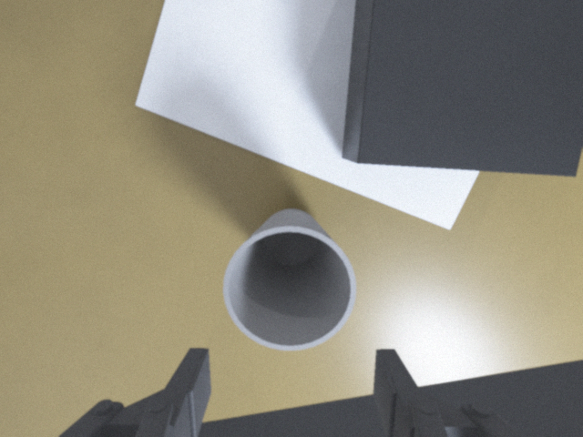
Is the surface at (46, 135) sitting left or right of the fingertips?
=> left
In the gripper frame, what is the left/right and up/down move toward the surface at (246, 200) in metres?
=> left 0.038 metres, up 0.030 metres
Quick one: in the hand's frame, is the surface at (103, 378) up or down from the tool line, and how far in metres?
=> down 0.137 metres
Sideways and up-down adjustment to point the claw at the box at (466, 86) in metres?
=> right 0.099 metres, up 0.111 metres
